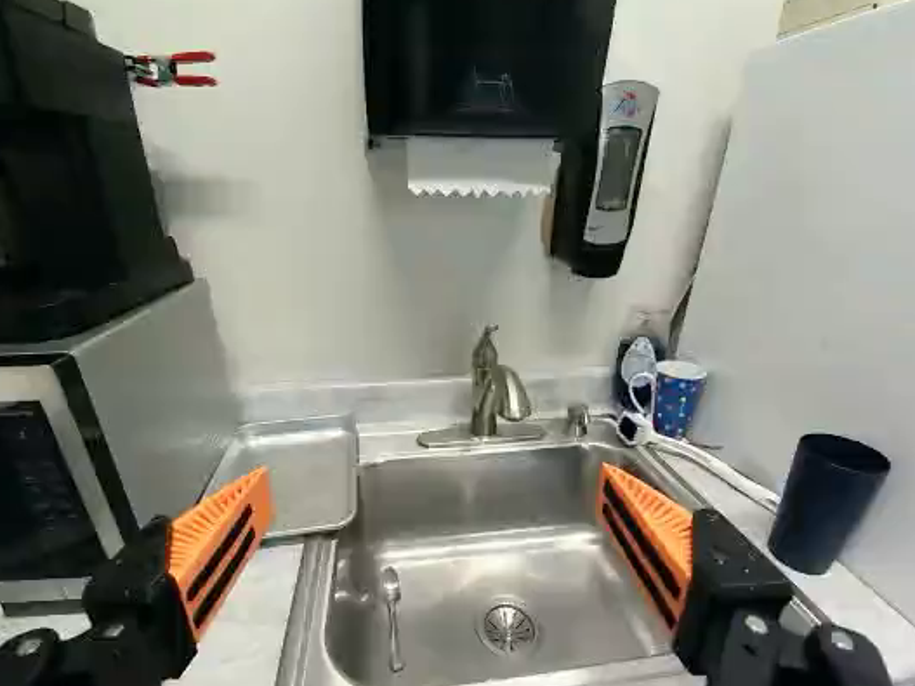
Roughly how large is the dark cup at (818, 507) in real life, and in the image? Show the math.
True size ≈ 17.8 cm
Opposite edges: (790, 564), (852, 440)
Apparent size = √((852 − 790)² + (564 − 440)²) = 139 px
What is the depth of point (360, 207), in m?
0.73
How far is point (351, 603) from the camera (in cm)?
64.1
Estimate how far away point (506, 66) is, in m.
0.48
